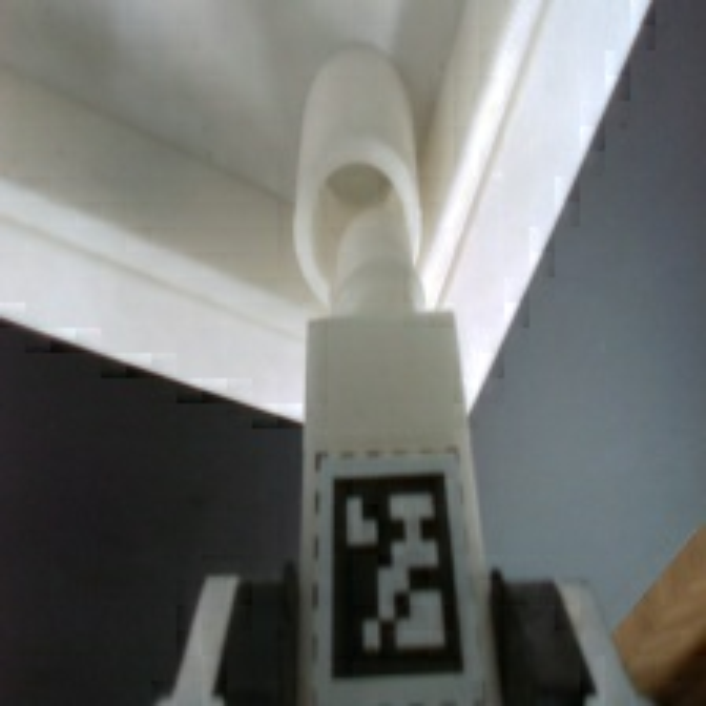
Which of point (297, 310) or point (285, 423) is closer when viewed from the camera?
point (297, 310)

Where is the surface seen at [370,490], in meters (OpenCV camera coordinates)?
(0.002, 0.012, 0.076)

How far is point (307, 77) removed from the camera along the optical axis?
140 mm

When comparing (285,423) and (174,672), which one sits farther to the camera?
(174,672)

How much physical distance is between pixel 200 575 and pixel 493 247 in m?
0.184

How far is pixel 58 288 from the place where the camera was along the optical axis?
137 mm

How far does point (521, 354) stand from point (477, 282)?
62 millimetres

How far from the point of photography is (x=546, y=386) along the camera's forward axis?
197mm

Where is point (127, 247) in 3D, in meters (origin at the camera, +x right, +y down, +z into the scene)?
(-0.061, -0.015, 0.131)

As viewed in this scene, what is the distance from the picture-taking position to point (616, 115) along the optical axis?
0.149m

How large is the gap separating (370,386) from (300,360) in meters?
0.070

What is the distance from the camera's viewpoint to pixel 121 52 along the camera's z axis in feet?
0.449

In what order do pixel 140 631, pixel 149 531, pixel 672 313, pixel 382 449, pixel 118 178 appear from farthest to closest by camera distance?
pixel 140 631, pixel 149 531, pixel 672 313, pixel 118 178, pixel 382 449

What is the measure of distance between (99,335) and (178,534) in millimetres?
106

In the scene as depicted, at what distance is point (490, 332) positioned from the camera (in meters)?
0.145

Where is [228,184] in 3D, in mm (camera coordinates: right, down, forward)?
(-39, -28, 151)

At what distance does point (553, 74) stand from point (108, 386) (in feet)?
0.553

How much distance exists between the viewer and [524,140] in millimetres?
118

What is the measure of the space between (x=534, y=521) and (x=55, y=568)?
0.765 ft

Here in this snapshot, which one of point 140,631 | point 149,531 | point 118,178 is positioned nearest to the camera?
point 118,178

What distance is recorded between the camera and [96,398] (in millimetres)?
197

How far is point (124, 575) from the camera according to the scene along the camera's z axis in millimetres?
250

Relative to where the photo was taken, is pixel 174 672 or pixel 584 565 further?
pixel 174 672
